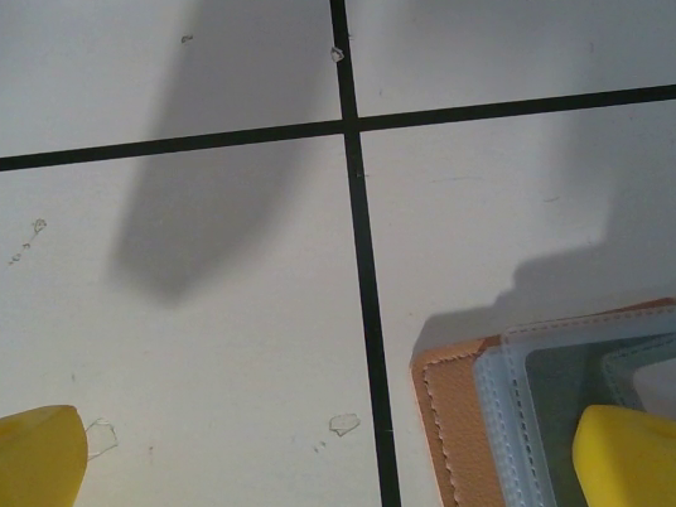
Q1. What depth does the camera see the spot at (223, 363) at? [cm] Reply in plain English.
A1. The distance from the camera to the spot at (223, 363) is 11.1 centimeters.

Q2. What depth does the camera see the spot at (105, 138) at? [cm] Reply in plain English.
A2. The distance from the camera to the spot at (105, 138) is 12.6 centimeters.

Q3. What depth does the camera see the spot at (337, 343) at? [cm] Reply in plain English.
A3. The distance from the camera to the spot at (337, 343) is 11.1 centimeters.

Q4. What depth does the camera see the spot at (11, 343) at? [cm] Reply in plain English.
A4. The distance from the camera to the spot at (11, 343) is 11.4 centimeters.

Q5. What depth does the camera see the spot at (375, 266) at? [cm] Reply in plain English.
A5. The distance from the camera to the spot at (375, 266) is 11.5 centimeters.

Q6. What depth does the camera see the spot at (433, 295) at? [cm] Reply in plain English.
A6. The distance from the camera to the spot at (433, 295) is 11.3 centimeters.

